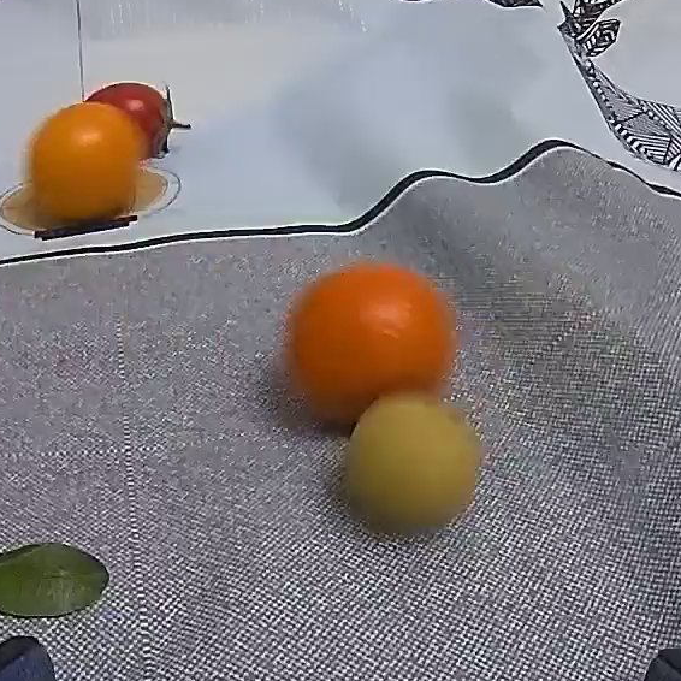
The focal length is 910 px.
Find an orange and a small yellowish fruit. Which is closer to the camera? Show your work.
Orange: at (369, 330), depth ≈ 19.2 cm
Small yellowish fruit: at (409, 449), depth ≈ 17.1 cm
Depths: 17.1 < 19.2
Closer: small yellowish fruit
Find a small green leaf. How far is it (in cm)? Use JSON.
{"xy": [35, 580], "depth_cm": 16.5}
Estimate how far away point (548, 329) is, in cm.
22.2
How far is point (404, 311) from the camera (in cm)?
19.4
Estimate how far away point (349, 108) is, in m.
0.337
